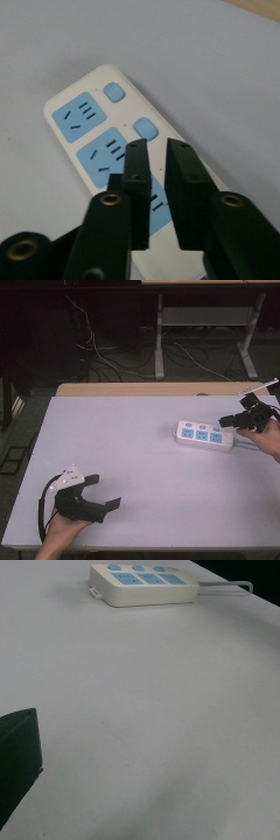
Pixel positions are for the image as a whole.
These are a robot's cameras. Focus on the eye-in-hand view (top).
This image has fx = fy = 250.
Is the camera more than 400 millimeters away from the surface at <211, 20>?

no

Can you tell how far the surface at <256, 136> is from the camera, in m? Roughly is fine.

0.19 meters

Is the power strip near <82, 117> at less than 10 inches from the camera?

yes

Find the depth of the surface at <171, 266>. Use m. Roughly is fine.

0.14 meters

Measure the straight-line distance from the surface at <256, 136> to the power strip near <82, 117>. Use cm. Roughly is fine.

13 centimeters

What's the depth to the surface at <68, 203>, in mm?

193 millimeters

